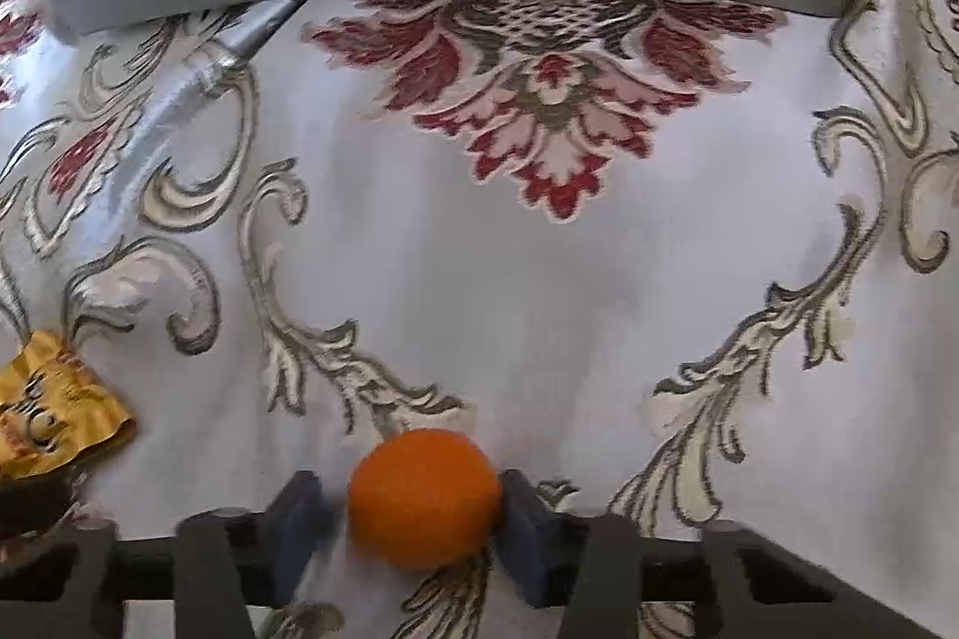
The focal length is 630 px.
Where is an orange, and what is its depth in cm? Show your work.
Position in the image: (425, 495)
Edges: (424, 429), (424, 569)
Apparent span = 569 − 429 = 140 px
Real span ≈ 3.0 cm
Distance from the camera = focal length × real span ÷ apparent span = 630 × 3.0 ÷ 140 = 13.5 cm
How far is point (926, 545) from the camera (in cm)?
10.4
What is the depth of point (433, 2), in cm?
20.7
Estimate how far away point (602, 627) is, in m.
0.064
